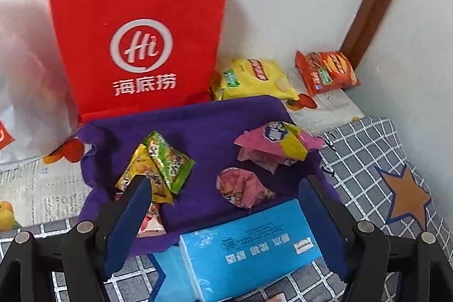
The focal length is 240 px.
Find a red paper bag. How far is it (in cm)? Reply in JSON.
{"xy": [137, 20], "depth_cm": 27.0}
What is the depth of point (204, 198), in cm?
32.6
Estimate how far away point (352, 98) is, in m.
0.69
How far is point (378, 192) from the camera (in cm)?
37.0
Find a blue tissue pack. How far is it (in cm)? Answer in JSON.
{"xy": [232, 259], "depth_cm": 22.3}
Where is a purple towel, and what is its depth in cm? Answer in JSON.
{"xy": [204, 131], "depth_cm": 41.1}
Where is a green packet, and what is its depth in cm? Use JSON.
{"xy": [174, 165], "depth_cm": 31.8}
